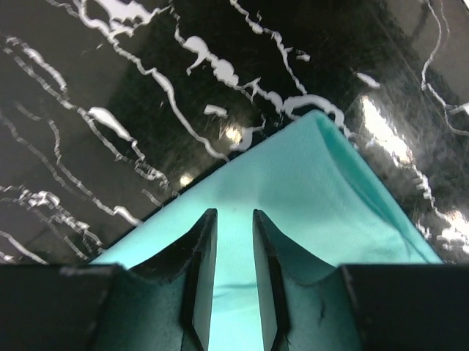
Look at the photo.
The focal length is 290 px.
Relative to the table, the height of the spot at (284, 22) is 0.00 m.
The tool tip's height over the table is 0.02 m.
